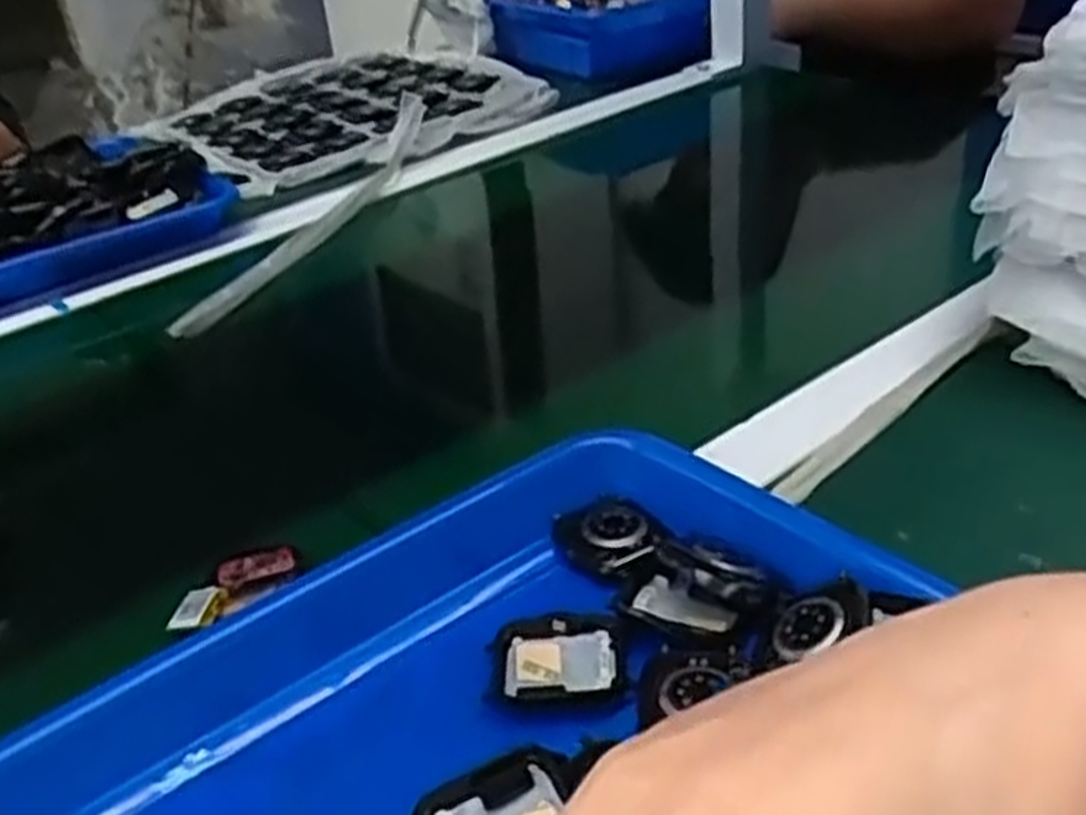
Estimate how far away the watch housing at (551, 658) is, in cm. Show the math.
Opposite edges: (494, 658), (624, 658)
Physical size ~ 4.3 cm
Size in pixels = 624 - 494 = 130 px
Focal length ~ 1120 px
Depth = focal length * physical size / size in pixels = 1120 * 4.3 / 130 = 37.0 cm
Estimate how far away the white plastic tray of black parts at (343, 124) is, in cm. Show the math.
Opposite edges: (129, 132), (557, 92)
Physical size ~ 37.5 cm
Size in pixels = sqrt((557 - 129)**2 + (132 - 92)**2) = 430 px
Depth = focal length * physical size / size in pixels = 1120 * 37.5 / 430 = 97.7 cm
